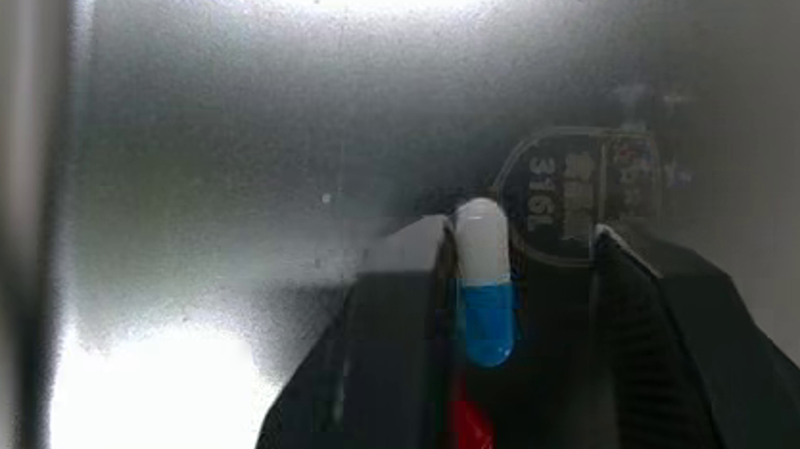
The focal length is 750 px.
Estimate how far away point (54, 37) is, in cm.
9.6
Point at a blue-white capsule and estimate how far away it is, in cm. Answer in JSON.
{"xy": [480, 225], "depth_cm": 9.9}
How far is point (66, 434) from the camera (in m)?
0.101
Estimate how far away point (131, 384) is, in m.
0.102
